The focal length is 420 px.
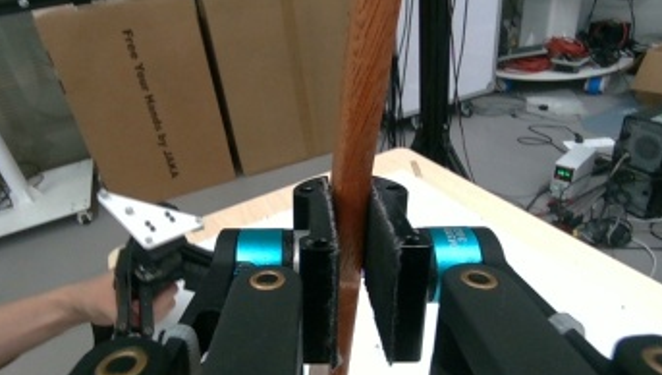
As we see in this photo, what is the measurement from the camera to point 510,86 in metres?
2.964

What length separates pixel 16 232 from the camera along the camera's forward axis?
2025 mm

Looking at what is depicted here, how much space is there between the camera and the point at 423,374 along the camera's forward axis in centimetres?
40.9

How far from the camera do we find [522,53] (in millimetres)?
2915

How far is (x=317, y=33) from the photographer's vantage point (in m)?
2.096

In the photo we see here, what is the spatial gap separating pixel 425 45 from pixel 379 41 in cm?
156.6

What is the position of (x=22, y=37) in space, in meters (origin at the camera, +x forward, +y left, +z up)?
(2.192, 1.693, 0.822)

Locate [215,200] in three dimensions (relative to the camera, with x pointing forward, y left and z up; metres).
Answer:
(2.081, 0.585, -0.063)

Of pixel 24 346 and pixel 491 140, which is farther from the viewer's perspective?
pixel 491 140

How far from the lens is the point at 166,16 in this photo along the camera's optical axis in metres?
1.793

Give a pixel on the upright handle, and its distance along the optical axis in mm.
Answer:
(367, 89), 85 mm

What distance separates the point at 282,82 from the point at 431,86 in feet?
2.681

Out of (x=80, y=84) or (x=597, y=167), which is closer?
(x=80, y=84)

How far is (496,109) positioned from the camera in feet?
8.964

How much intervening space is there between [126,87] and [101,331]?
1.639 metres

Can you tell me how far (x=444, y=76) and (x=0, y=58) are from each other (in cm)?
232.4

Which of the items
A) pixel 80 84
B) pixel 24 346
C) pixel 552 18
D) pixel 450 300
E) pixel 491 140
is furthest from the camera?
pixel 552 18

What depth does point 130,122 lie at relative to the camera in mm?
1889
